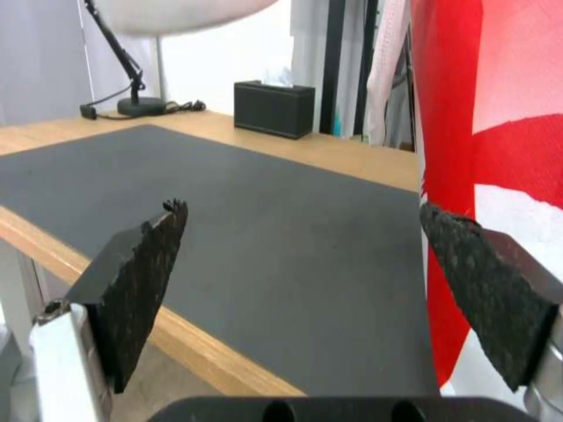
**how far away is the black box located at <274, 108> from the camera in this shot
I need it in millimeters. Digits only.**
757

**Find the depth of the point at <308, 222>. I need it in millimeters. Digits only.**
411

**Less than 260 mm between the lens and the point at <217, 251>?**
no

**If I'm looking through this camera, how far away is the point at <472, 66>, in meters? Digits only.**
0.156

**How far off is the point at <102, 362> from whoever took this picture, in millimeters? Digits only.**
76

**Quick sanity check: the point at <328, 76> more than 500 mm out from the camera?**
yes

